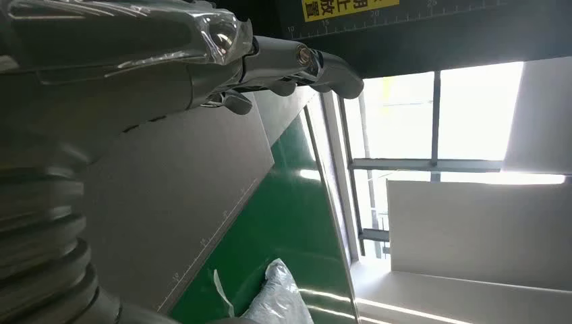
Seen from the camera, the spot at [442, 60] lies at a depth of 10.6 in.
The distance of the spot at [552, 29] from the spot at [415, 15] is about 4.0 in.
By my estimate, the spot at [259, 17] is 12.3 in from the camera.
The spot at [415, 15] is at a depth of 10.1 in.
Measured from the camera, the spot at [385, 25] is 10.6 in away.
The spot at [466, 48] and the spot at [385, 25] sit about 2.9 in from each other.
